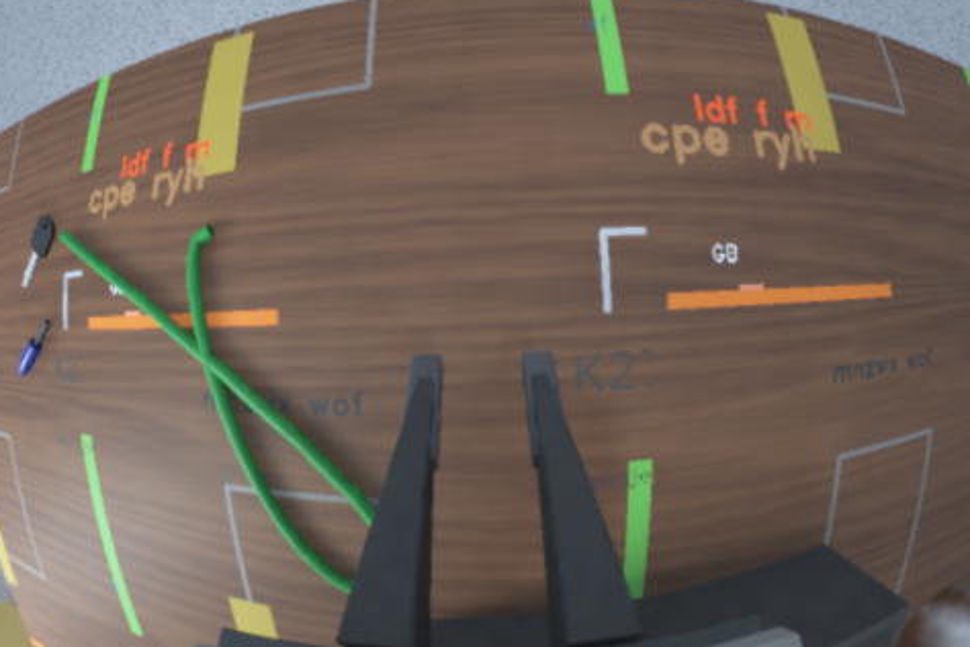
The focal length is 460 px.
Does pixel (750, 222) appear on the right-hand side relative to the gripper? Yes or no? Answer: Yes.
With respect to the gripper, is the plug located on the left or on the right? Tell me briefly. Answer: It's left for the plug.
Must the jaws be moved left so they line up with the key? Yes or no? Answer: Yes.
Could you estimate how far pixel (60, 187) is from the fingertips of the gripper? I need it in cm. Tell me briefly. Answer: Something like 23.5 cm.
